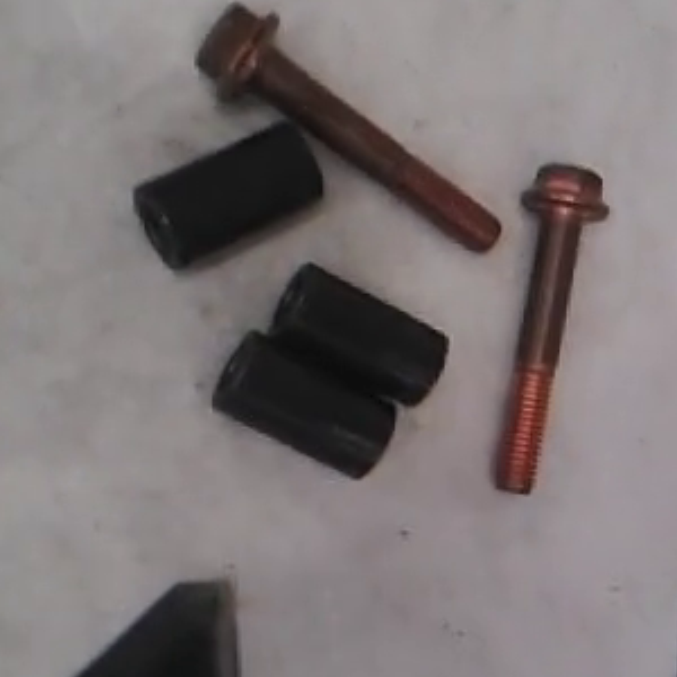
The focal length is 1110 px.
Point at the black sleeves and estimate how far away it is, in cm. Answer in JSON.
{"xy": [359, 332], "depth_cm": 22.6}
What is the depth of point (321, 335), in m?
0.222
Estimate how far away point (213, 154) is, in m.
0.221
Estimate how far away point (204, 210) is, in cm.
21.4
